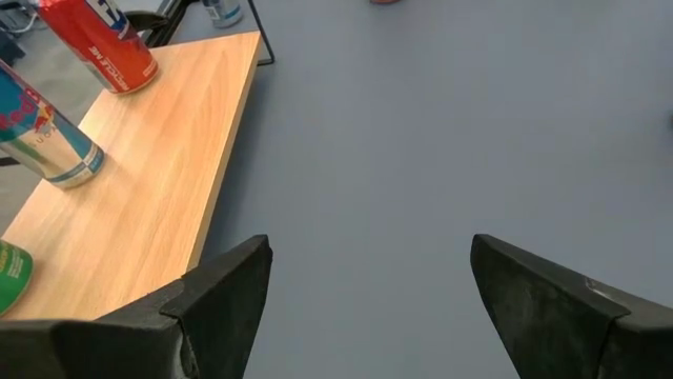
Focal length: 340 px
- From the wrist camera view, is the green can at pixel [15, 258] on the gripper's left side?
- Yep.
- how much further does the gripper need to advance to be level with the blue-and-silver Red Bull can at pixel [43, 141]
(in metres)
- Still 0.19 metres.
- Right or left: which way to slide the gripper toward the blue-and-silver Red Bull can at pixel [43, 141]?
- Left!
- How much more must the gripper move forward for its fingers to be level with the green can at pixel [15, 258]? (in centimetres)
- Still 12 centimetres.
